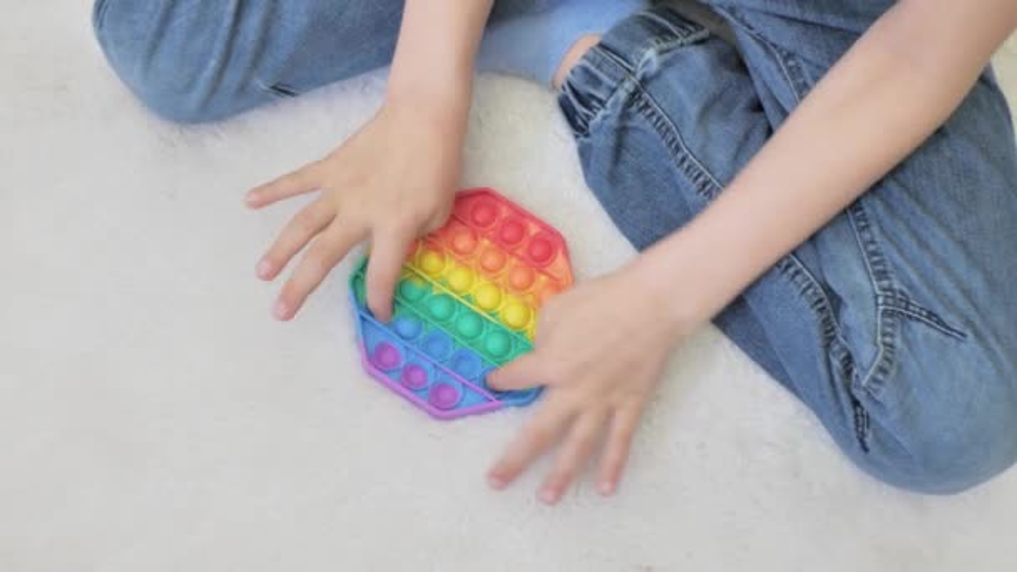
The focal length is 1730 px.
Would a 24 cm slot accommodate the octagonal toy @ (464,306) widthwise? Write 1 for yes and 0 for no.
1
